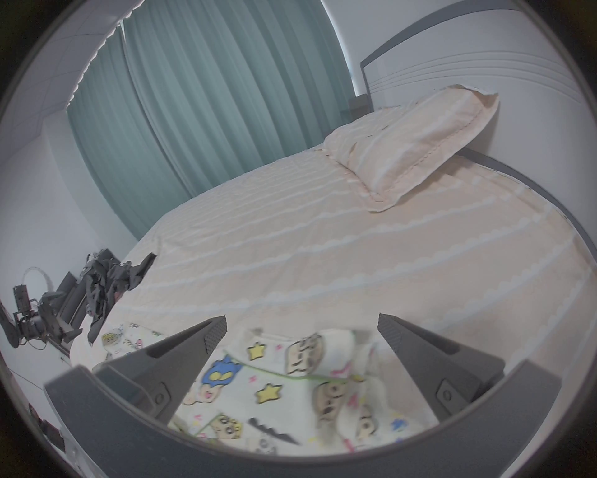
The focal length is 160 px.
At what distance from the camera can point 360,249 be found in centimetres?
22.4

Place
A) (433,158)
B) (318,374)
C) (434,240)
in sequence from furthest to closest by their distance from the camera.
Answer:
1. (433,158)
2. (434,240)
3. (318,374)

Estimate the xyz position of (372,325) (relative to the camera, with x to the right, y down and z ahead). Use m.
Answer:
(0.077, 0.089, 0.144)

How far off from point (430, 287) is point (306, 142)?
4.681 ft

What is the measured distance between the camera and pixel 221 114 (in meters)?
1.049

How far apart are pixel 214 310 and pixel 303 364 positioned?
17.3cm

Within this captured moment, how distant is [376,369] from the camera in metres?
0.112

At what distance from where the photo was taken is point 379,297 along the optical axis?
16.4 cm

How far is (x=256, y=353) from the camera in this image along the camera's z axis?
0.151m

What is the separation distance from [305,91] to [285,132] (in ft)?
1.232

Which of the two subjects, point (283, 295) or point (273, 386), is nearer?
point (273, 386)

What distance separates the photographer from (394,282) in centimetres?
17.0

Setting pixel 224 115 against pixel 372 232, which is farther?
pixel 224 115

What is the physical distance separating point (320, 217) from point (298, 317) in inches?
7.73

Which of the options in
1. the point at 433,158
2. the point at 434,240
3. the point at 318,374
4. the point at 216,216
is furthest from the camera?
the point at 216,216

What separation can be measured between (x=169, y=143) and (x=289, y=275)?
180.0 centimetres

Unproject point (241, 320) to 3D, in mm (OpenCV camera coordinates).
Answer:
(-78, 111, 199)

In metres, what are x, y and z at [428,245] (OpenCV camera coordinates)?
(0.181, 0.008, 0.187)

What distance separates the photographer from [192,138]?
1147mm

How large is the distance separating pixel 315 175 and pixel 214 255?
38.8 cm

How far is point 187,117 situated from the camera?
1020 mm

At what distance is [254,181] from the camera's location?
2.492 ft
